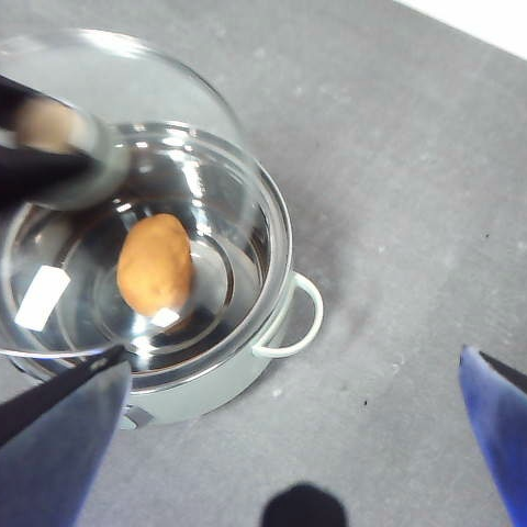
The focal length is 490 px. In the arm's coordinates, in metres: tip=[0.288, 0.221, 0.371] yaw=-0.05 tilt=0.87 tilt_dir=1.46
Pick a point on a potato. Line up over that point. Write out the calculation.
Potato: pixel (154, 271)
Going straight down, the gripper lands at: (258, 480)
Error right in the picture ~ -0.097 m
Error up in the picture ~ 0.147 m
Picture right, in the arm's axes = (cos(yaw), sin(yaw)) = (cos(-0.05), sin(-0.05)) = (0.999, -0.050)
Picture up, in the arm's axes = (-sin(yaw), cos(yaw)) = (0.050, 0.999)
Move = error right * picture right + error up * picture up = -0.097 * (0.999, -0.050) + 0.147 * (0.050, 0.999) = (-0.090, 0.152) m
Target = tip + move = (0.288, 0.221) + (-0.090, 0.152) = (0.198, 0.373) m
Distance to move = sqrt((-0.090)**2 + 0.152**2) = 0.177 m
Lined up before moving (within 0.02 m)? 0.177 >= 0.02, so no
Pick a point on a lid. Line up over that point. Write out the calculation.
Lid: pixel (237, 219)
Going straight down, the gripper lands at: (258, 480)
Error right in the picture ~ -0.033 m
Error up in the picture ~ 0.210 m
Picture right, in the arm's axes = (cos(yaw), sin(yaw)) = (cos(-0.05), sin(-0.05)) = (0.999, -0.050)
Picture up, in the arm's axes = (-sin(yaw), cos(yaw)) = (0.050, 0.999)
Move = error right * picture right + error up * picture up = -0.033 * (0.999, -0.050) + 0.210 * (0.050, 0.999) = (-0.022, 0.211) m
Target = tip + move = (0.288, 0.221) + (-0.022, 0.211) = (0.266, 0.432) m
Distance to move = sqrt((-0.022)**2 + 0.211**2) = 0.212 m
Lined up before moving (within 0.02 m)? 0.212 >= 0.02, so no
